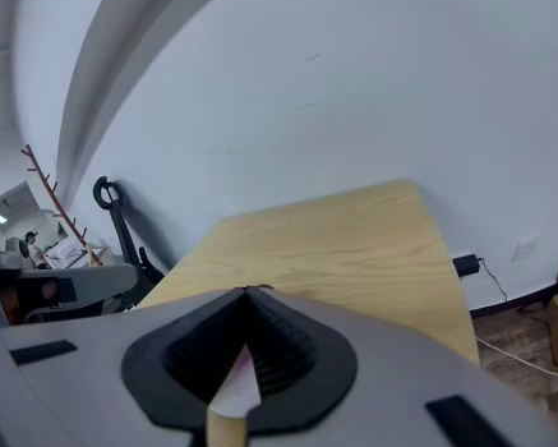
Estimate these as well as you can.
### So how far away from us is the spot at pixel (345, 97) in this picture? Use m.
Approximately 0.368 meters.

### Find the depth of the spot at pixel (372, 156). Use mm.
Approximately 429 millimeters.

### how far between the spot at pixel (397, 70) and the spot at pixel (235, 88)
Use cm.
Approximately 38.5 centimeters.

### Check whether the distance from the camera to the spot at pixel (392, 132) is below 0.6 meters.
Yes.

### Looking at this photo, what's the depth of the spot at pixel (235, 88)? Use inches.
Approximately 16.2 inches.

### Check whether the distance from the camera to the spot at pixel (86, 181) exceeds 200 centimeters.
No.

